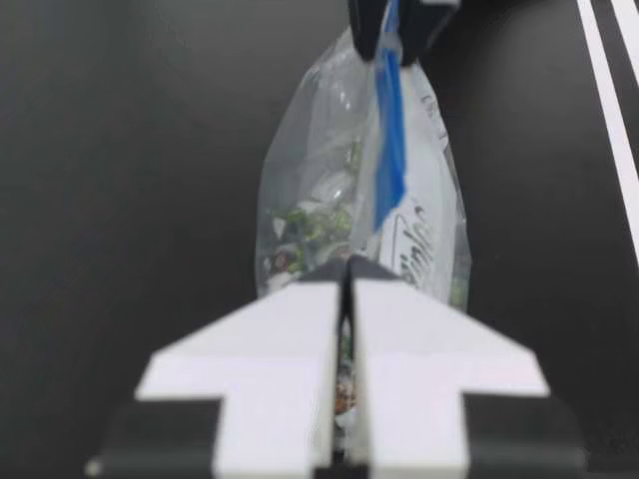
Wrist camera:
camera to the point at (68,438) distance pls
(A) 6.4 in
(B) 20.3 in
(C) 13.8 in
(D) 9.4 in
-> D
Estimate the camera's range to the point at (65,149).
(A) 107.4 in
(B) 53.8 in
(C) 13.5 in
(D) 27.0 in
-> C
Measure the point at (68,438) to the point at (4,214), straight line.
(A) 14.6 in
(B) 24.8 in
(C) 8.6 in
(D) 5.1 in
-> D
